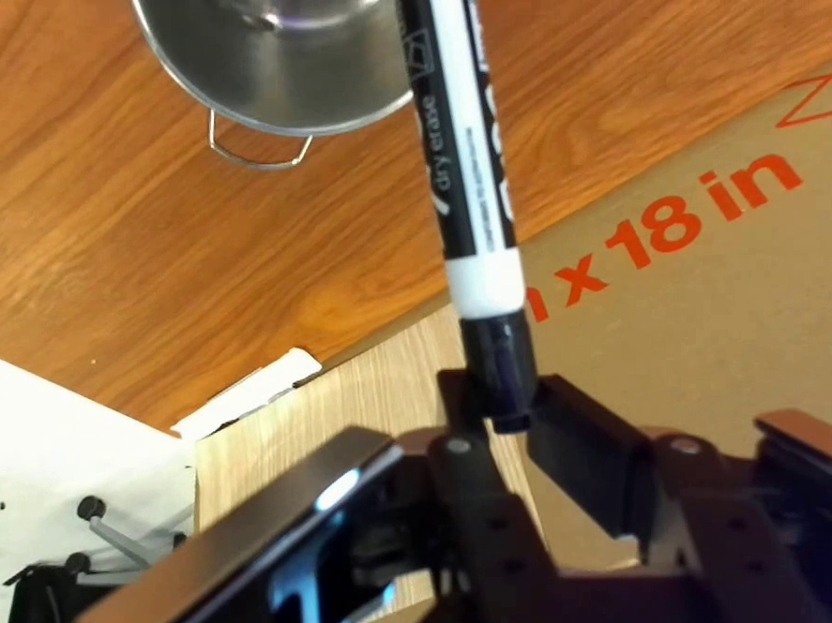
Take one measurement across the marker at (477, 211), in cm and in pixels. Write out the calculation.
Actual span ≈ 1.6 cm
Opposite edges: (438, 219), (510, 206)
Span in pixels = √((510 - 438)² + (219 - 206)²) = 73 px
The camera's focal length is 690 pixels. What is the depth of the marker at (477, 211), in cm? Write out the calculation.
Depth = focal length · actual span / span in pixels = 690 · 1.6 / 73 = 15.1 cm
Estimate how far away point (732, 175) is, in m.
0.319
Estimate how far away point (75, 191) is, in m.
0.314
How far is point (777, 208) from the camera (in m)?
0.302
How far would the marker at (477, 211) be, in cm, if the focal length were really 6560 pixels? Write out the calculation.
Depth = focal length · actual span / span in pixels = 6560 · 1.6 / 73 = 143.8 cm
